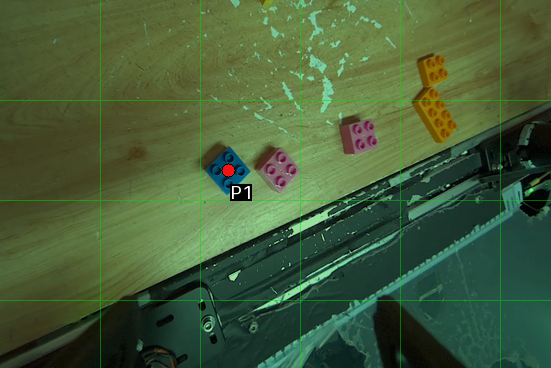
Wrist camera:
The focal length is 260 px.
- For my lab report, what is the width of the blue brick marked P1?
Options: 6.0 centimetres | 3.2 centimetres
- 3.2 centimetres
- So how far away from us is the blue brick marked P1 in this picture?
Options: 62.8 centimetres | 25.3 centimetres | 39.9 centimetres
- 25.3 centimetres
